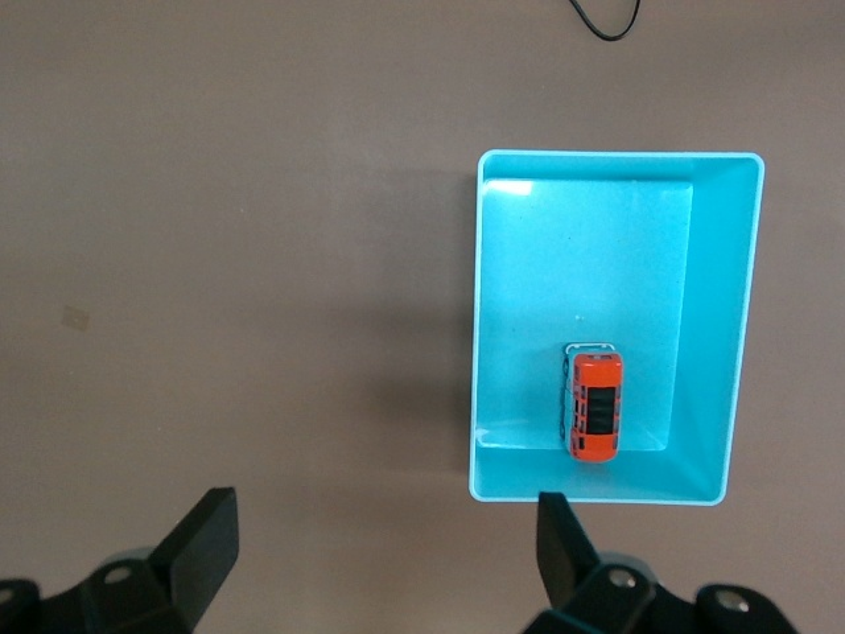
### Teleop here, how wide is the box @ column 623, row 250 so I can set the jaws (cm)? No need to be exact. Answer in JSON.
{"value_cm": 25}

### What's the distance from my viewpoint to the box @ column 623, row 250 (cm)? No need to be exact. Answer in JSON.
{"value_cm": 54}

